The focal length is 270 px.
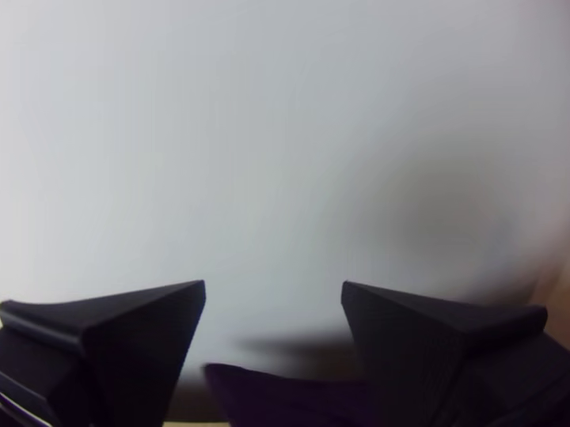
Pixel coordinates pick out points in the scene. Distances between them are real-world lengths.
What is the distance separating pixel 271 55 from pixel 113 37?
14.3cm

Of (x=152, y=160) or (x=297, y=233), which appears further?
(x=297, y=233)

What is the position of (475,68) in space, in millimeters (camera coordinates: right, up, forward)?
(229, 173, 232)

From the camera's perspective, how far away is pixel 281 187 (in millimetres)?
251

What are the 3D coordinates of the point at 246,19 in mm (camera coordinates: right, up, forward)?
(-30, 163, 185)

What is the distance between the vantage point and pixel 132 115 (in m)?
0.200

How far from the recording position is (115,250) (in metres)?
0.246

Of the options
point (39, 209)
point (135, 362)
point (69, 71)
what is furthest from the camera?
point (39, 209)

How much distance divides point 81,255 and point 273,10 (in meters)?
0.315

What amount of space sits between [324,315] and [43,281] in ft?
1.232

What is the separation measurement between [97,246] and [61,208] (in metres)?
0.060

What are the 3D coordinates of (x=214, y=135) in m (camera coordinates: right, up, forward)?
(-0.060, 0.067, 0.222)

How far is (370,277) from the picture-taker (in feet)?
1.004

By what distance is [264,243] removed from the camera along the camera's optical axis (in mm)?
271

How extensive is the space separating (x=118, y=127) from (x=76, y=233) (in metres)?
0.129

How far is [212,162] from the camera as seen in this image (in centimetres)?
23.1

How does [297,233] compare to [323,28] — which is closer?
[323,28]

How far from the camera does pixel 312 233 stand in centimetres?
27.5

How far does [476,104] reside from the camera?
0.250 meters

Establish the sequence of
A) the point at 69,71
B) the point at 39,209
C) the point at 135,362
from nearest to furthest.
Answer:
the point at 135,362 < the point at 69,71 < the point at 39,209

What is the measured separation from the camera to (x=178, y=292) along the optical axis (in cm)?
8.3

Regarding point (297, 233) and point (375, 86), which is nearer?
point (375, 86)

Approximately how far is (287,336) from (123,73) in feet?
1.136
